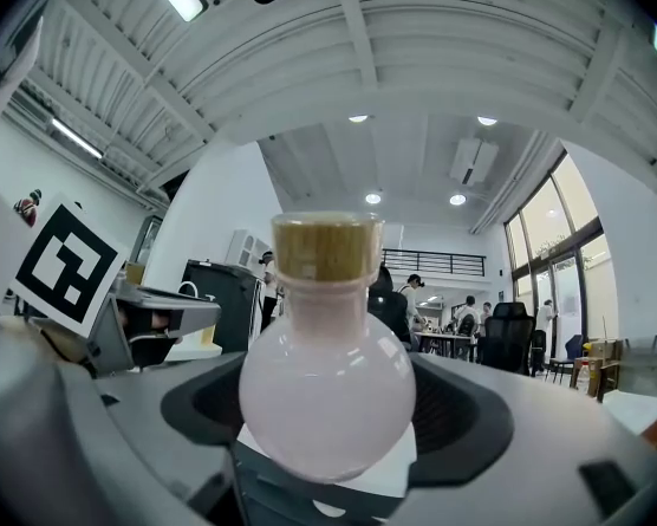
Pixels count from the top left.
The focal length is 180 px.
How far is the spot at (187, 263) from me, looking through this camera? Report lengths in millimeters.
Depth: 1301 mm.
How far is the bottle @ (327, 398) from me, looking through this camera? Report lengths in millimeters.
Depth: 49 mm.
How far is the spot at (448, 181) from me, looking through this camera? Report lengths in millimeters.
Depth: 5200 mm.
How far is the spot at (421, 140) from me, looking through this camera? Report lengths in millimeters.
Depth: 4263 mm.
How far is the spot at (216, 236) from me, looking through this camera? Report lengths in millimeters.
Depth: 2404 mm.
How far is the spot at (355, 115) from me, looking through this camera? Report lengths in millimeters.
Depth: 1210 mm.
